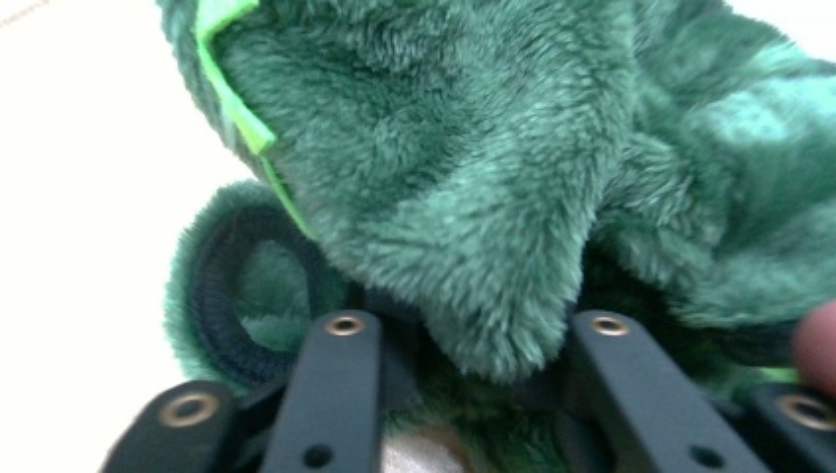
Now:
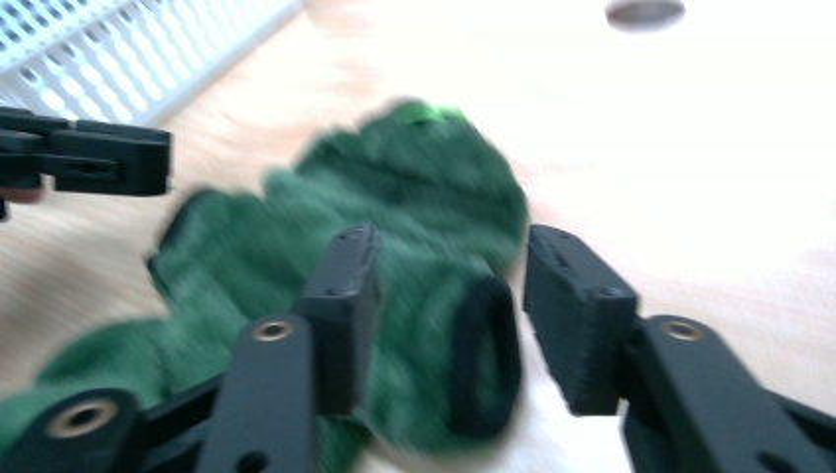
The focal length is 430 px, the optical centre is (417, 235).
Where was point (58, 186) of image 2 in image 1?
moved
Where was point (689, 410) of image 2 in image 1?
on the gripper
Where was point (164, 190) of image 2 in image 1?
moved
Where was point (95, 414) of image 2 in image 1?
on the gripper
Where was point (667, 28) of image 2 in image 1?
out of view
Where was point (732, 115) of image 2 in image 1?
out of view
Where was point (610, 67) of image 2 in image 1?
out of view
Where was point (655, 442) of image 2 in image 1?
on the gripper
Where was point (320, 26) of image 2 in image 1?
out of view
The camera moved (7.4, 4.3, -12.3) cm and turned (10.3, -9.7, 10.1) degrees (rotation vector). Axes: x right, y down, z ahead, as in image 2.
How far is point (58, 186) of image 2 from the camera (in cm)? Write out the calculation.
Same point in image 1: it moved, so can't triangulate
Depth ≈ 16.8 cm
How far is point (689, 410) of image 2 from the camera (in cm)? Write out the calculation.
Same point in image 1: it moves with the camera, so can't triangulate
Depth ≈ 5.3 cm
